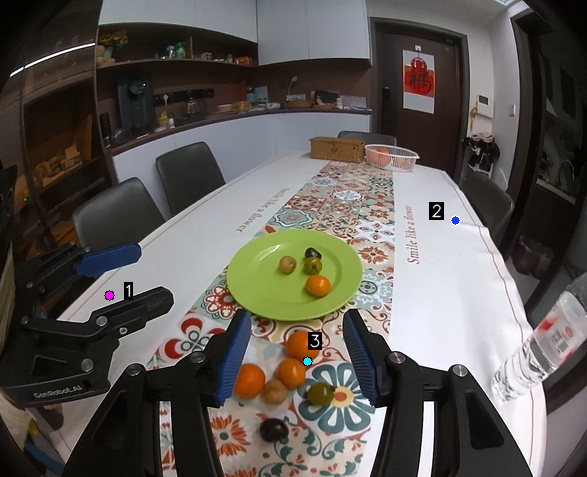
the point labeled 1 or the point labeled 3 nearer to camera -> The point labeled 3.
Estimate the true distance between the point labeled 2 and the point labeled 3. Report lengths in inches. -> 22.3 inches.
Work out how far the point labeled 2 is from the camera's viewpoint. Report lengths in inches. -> 20.6 inches.
